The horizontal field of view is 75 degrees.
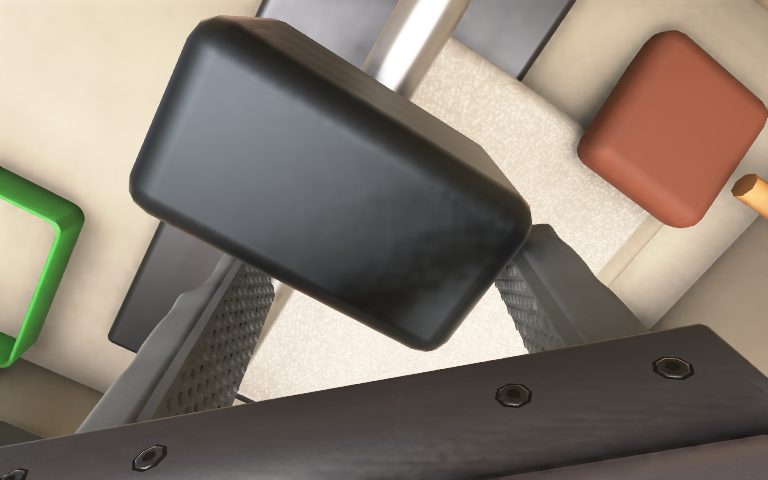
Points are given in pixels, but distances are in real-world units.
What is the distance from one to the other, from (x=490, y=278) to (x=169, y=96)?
83 mm

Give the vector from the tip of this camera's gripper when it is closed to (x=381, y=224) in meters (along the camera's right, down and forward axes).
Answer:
(0.004, -0.006, -0.070)

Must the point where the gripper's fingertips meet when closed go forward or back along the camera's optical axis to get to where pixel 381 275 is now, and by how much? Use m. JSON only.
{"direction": "back", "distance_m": 0.064}

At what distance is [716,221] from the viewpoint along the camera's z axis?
0.35 m

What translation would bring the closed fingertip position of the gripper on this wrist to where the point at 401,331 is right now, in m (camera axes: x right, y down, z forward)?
(0.009, 0.021, -0.058)

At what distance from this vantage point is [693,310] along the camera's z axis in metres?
0.36

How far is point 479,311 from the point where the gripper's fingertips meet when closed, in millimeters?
195

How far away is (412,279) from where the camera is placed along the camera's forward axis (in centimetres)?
12.2

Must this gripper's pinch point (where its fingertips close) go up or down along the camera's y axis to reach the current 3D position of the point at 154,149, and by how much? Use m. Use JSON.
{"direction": "up", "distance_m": 0.022}

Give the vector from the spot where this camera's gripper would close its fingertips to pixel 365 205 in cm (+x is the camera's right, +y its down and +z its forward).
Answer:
(0.1, -1.1, -7.1)

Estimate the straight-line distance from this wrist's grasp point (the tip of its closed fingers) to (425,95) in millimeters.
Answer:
127

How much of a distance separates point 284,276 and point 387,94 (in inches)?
2.39

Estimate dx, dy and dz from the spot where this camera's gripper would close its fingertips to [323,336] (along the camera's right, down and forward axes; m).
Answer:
(-0.036, 0.062, 0.154)

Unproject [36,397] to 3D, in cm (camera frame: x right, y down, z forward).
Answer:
(-25.2, 11.4, 36.5)

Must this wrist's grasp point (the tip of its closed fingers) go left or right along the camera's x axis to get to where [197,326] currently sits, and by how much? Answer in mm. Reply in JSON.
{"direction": "left", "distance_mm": 43}

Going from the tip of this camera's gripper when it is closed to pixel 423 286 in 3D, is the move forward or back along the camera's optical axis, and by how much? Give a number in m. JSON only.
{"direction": "back", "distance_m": 0.063}

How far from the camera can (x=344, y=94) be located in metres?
0.11

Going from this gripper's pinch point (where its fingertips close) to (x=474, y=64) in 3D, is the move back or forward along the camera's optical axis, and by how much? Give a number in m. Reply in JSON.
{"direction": "forward", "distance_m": 0.087}

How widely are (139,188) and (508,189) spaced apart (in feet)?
0.28

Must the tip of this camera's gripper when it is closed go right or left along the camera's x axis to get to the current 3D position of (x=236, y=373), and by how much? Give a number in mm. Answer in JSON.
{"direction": "left", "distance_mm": 36}
